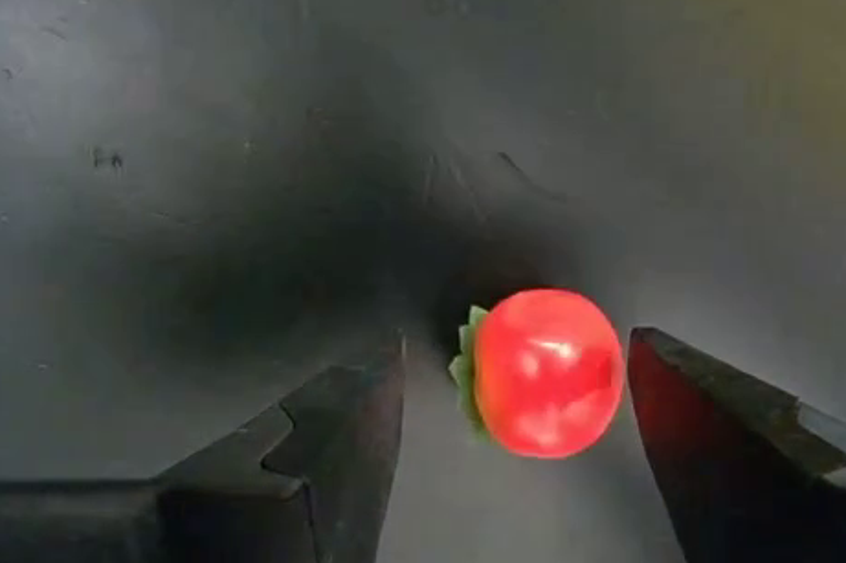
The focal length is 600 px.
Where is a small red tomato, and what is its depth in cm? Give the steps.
Position in the image: (549, 371)
Opposite edges: (548, 290), (548, 457)
Size in the image = 457 - 290 = 167 px
Physical size ~ 3.1 cm
Depth = focal length * physical size / size in the image = 600 * 3.1 / 167 = 11.1 cm
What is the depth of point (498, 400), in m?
0.109
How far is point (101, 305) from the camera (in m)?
0.118
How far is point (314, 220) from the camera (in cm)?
12.2
